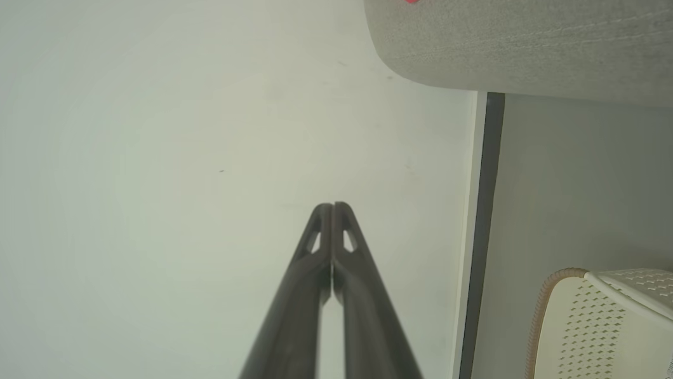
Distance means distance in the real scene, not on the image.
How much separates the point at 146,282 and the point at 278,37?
1.726 feet

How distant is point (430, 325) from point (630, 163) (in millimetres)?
554

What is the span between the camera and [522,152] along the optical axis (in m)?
0.58

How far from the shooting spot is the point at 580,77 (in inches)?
6.32

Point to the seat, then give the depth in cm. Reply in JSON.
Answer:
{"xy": [559, 21], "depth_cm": 15.1}

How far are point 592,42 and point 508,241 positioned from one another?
559mm

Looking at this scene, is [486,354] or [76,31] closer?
[76,31]

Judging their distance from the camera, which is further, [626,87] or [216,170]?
[216,170]

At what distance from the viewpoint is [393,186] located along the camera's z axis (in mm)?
650

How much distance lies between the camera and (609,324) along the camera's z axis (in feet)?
1.36

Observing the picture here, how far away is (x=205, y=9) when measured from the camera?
50.8cm

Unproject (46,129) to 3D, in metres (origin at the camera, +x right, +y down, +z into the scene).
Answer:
(-0.476, -0.099, 0.512)

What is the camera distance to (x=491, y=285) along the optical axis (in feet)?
2.20

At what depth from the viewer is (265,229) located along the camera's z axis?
62.7 cm

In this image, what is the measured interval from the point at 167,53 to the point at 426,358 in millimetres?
888

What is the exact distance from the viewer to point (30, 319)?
0.59m

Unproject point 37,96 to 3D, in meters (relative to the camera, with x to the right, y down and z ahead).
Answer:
(-0.477, -0.149, 0.497)

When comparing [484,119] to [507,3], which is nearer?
[507,3]
